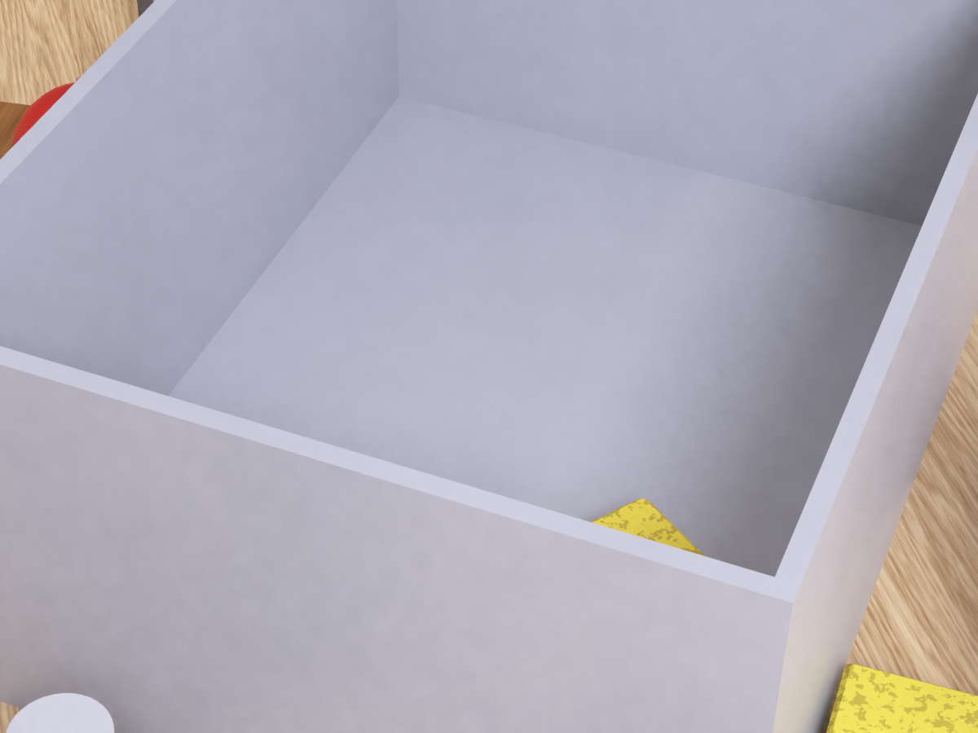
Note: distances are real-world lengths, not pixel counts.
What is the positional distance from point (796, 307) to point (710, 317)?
0.038 metres

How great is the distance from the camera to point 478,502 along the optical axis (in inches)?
23.78

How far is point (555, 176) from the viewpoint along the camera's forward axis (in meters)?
0.995

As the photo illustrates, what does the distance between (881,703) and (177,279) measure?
1.059 feet

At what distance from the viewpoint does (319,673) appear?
680mm

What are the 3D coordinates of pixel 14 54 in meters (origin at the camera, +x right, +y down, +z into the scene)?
(-0.235, -0.155, 1.069)

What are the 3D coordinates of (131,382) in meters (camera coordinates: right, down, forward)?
(-0.140, 0.006, 0.845)

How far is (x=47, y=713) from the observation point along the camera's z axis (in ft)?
1.986

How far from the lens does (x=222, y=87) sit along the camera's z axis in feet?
2.794

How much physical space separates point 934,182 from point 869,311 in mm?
72

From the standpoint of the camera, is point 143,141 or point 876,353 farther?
point 143,141

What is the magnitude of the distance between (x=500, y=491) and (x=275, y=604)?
0.626 ft

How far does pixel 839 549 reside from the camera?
25.68 inches

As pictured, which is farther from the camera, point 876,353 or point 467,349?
point 467,349

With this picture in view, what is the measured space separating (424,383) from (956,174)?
0.846 ft

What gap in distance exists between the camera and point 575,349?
0.905 metres

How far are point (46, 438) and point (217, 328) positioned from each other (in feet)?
0.835

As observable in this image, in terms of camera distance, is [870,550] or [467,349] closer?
[870,550]

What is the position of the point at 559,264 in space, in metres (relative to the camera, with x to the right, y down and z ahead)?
(0.031, -0.045, 0.947)

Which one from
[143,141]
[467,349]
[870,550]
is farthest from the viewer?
[467,349]

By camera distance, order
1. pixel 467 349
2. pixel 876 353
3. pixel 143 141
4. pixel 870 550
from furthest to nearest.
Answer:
1. pixel 467 349
2. pixel 143 141
3. pixel 870 550
4. pixel 876 353

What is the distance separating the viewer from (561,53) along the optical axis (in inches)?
38.87

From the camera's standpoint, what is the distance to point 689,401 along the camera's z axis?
2.893ft
